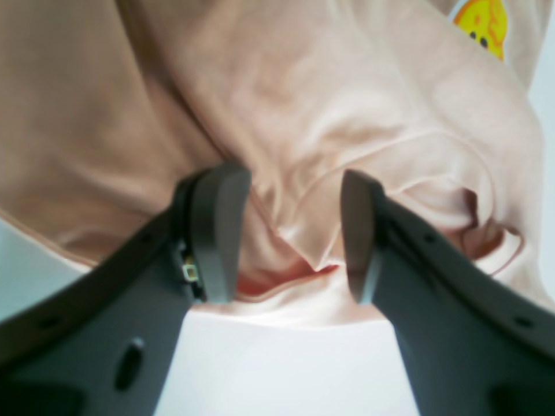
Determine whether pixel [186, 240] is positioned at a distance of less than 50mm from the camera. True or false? false
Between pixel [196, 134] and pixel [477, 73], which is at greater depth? pixel [477, 73]
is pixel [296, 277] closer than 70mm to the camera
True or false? false
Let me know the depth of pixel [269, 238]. approximately 128mm
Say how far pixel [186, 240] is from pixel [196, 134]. approximately 45mm
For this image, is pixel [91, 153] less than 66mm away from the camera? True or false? false
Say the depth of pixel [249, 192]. approximately 120mm
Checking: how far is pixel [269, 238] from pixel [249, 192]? approximately 21mm
